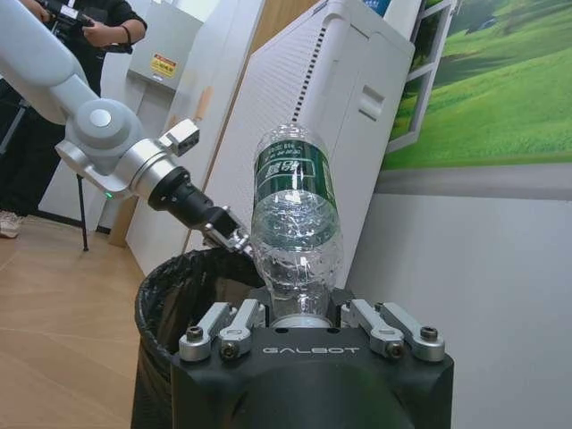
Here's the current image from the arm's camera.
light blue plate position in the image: can't see any light blue plate
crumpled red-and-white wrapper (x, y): can't see any crumpled red-and-white wrapper
camera range gap the yellow sign @ <162, 64> over the point at <434, 28>: 1.8 meters
